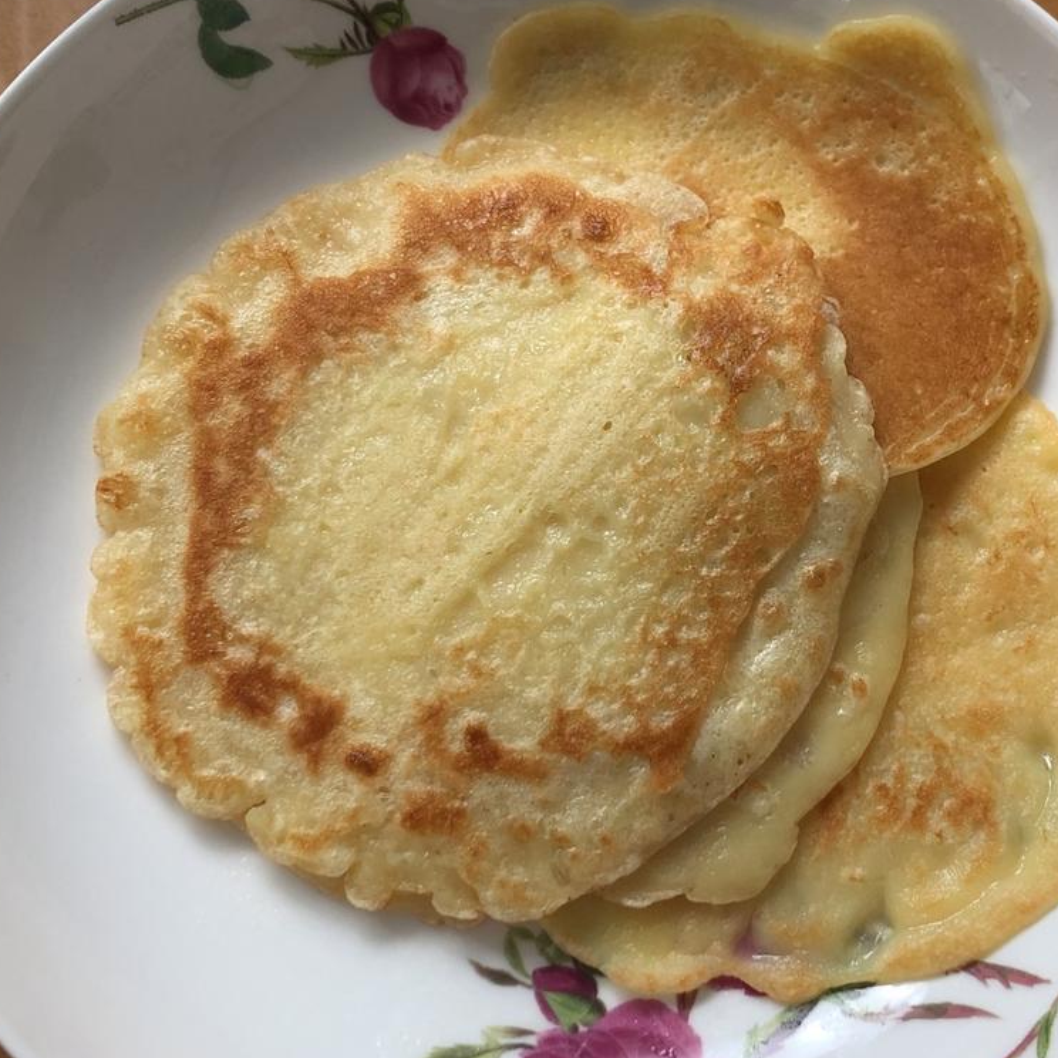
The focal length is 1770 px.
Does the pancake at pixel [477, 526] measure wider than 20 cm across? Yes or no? no
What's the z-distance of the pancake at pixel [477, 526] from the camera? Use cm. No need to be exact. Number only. 26
